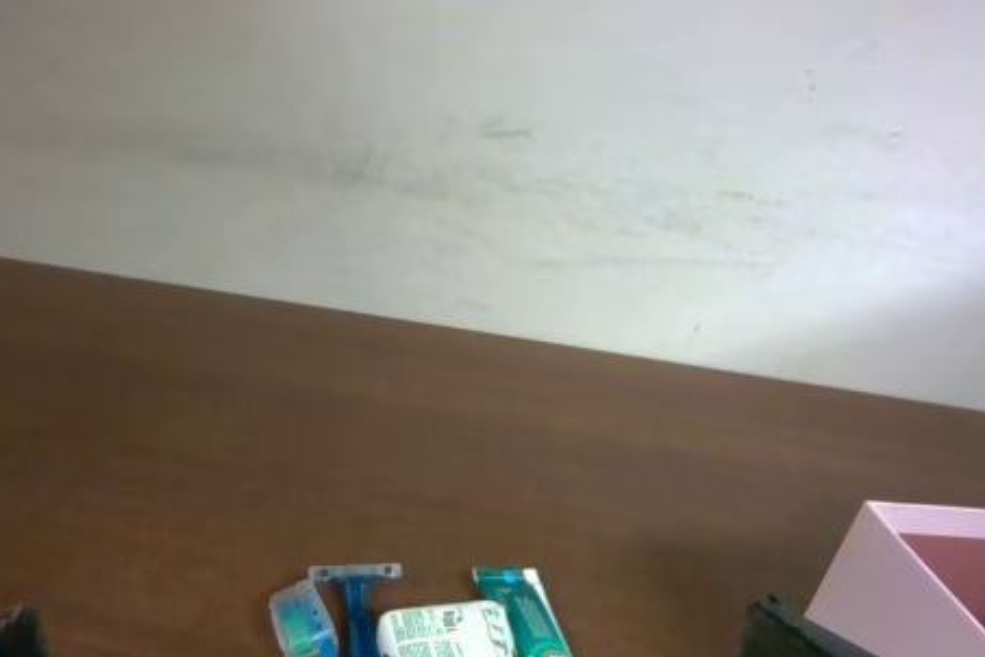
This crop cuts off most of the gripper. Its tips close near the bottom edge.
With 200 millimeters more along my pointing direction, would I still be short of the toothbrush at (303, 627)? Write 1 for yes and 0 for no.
0
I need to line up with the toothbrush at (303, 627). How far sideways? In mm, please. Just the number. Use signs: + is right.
-40
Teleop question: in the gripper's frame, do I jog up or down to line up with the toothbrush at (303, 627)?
down
